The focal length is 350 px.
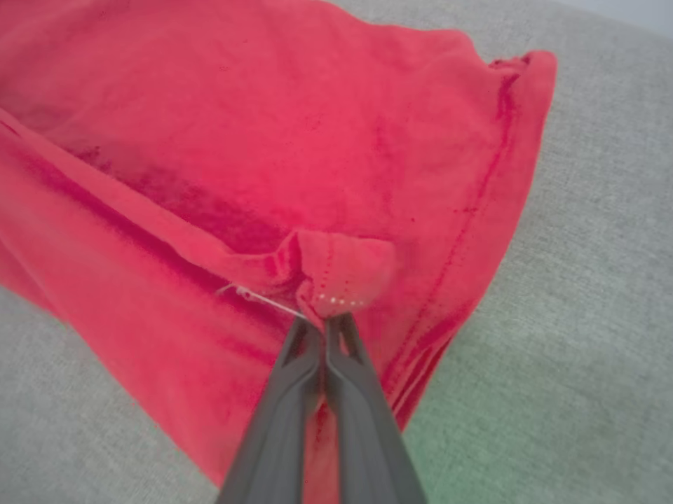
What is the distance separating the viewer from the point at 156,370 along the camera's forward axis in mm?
134

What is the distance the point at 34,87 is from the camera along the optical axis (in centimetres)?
19.0

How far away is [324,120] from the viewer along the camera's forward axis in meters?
0.171

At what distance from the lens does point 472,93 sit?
154 mm

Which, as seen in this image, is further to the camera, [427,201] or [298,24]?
[298,24]

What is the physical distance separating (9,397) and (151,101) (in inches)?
6.68

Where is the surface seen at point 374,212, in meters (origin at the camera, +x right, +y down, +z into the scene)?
(0.016, -0.017, 0.150)

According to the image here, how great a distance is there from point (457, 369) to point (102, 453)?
0.159 meters

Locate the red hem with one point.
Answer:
(346, 274)

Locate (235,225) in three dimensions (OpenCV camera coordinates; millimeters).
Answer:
(-46, -12, 156)

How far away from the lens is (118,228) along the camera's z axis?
146mm

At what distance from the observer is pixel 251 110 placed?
177 millimetres

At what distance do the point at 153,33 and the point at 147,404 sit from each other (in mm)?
208

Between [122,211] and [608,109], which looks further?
[608,109]

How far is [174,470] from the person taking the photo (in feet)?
0.462

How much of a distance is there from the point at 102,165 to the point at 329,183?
0.390ft

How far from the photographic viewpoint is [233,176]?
165 mm
